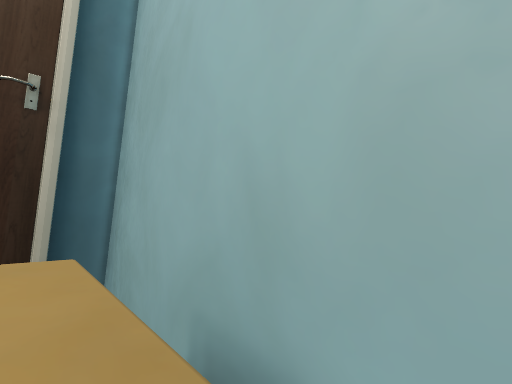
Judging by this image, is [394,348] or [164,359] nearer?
[164,359]

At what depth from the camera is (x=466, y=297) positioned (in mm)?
149

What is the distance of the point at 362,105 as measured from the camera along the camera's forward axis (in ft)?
0.71

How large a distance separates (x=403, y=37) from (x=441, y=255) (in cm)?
15.4

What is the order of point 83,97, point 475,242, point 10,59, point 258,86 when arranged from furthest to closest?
1. point 83,97
2. point 10,59
3. point 258,86
4. point 475,242

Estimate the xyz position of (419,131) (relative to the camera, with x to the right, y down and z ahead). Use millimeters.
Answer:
(109, -40, 179)

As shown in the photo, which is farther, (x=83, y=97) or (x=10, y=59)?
(x=83, y=97)

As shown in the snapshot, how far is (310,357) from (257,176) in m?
0.20

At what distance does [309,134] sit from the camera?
0.869 ft

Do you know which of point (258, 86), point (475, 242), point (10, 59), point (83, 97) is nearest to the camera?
point (475, 242)

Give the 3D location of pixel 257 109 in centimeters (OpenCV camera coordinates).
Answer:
(0.2, -10.7, 34.9)

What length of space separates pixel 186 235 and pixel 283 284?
286mm

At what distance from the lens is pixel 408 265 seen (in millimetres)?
176

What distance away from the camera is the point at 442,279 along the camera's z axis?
159 millimetres

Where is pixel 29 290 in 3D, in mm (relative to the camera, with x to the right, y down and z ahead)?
(-190, 82, 226)

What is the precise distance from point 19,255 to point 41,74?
0.78 m

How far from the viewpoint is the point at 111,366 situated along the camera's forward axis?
14.2 centimetres

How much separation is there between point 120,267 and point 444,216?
3.780ft

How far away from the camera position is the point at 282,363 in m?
0.26

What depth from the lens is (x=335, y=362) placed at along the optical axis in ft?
0.70

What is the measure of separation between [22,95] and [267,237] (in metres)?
1.37

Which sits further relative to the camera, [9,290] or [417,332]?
[9,290]

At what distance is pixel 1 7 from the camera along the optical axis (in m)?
1.09
